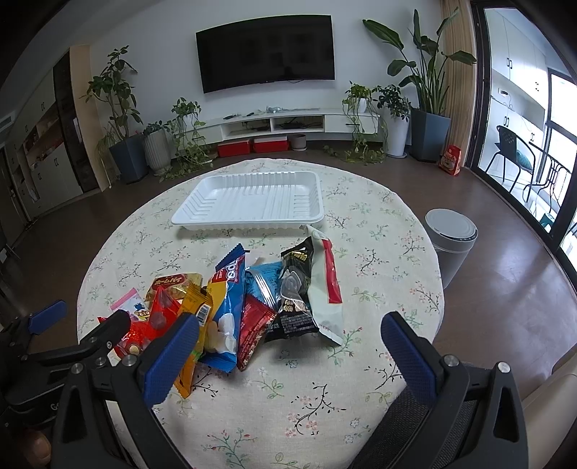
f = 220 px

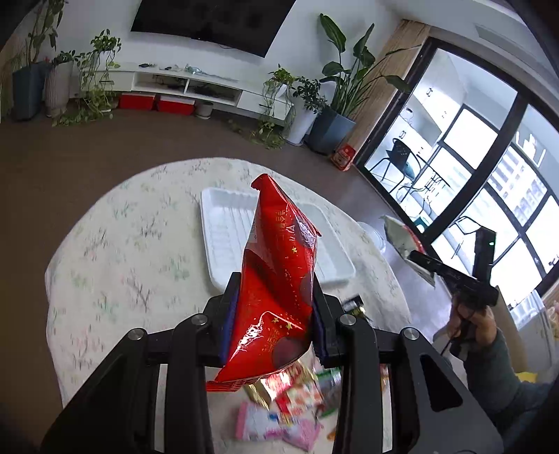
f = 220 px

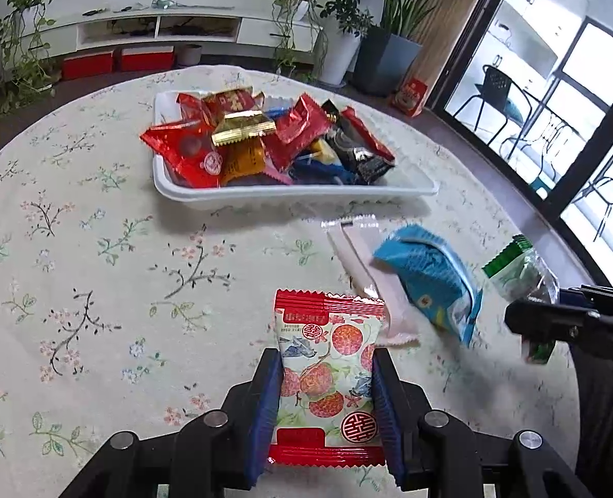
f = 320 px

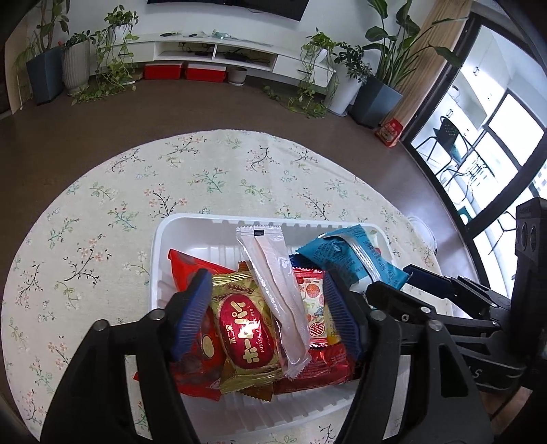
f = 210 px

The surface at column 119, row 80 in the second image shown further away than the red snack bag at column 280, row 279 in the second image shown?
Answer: yes
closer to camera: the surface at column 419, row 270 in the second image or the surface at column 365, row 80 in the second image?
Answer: surface at column 419, row 270 in the second image
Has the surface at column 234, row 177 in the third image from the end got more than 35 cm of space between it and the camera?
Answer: yes
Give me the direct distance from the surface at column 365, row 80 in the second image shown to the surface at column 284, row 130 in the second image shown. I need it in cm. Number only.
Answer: 116.3
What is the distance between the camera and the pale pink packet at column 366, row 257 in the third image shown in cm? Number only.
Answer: 24.4
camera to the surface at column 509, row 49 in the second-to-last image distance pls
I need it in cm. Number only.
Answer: 223.9
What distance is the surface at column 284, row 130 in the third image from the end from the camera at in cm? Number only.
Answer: 218.5
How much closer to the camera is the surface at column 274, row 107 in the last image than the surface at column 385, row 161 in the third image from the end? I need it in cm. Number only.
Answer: 107.7
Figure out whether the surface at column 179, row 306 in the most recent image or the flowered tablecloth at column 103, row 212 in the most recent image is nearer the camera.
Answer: surface at column 179, row 306 in the most recent image
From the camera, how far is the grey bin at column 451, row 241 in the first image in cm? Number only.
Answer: 57.3
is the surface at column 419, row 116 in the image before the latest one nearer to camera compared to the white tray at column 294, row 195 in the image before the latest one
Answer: no
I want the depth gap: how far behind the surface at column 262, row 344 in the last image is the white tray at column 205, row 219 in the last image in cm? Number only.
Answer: 7.5
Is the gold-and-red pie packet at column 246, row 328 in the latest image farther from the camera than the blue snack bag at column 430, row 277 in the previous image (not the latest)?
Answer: no
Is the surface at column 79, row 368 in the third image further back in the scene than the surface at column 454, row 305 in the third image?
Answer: no
